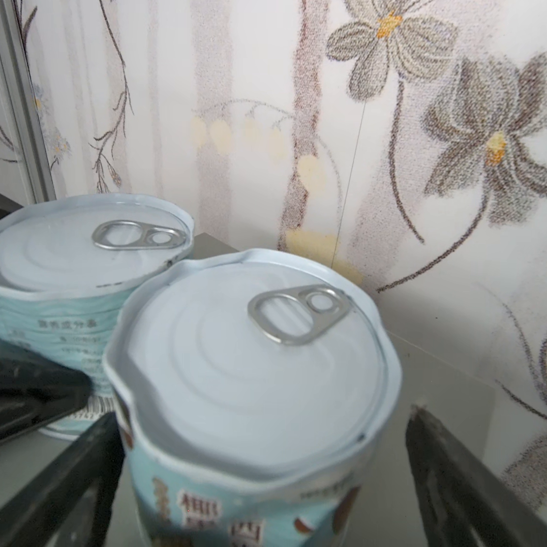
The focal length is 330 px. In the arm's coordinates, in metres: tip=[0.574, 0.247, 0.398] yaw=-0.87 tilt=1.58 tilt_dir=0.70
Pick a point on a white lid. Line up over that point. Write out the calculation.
White lid: at (247, 404)
Going straight down, the gripper lands at: (261, 432)
Error right in the image ≈ -0.005 m
Error up in the image ≈ -0.012 m, ignoring height (the point only appears above the landing spot because of the viewpoint)
Image right, in the arm's axes = (cos(yaw), sin(yaw)) = (cos(-0.87), sin(-0.87)) = (0.645, -0.764)
Image up, in the arm's axes = (-sin(yaw), cos(yaw)) = (0.764, 0.645)
Move = error right * image right + error up * image up = -0.005 * (0.645, -0.764) + (-0.012) * (0.764, 0.645) = (-0.012, -0.004) m
Target = tip + move = (0.574, 0.247) + (-0.012, -0.004) = (0.562, 0.243) m
Length of the move = sqrt((-0.012)^2 + (-0.004)^2) = 0.013 m
Lined up before moving (within 0.02 m)? 0.013 < 0.02, so yes
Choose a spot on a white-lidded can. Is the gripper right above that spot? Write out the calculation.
White-lidded can: at (60, 261)
Going straight down, the gripper lands at: (261, 432)
Error right in the image ≈ -0.070 m
Error up in the image ≈ 0.035 m
Image right, in the arm's axes = (cos(yaw), sin(yaw)) = (cos(-0.87), sin(-0.87)) = (0.645, -0.764)
Image up, in the arm's axes = (-sin(yaw), cos(yaw)) = (0.764, 0.645)
Move = error right * image right + error up * image up = -0.070 * (0.645, -0.764) + 0.035 * (0.764, 0.645) = (-0.018, 0.076) m
Target = tip + move = (0.574, 0.247) + (-0.018, 0.076) = (0.556, 0.323) m
Length of the move = sqrt((-0.018)^2 + 0.076^2) = 0.078 m
Lined up (within 0.02 m)? 0.078 >= 0.02, so no
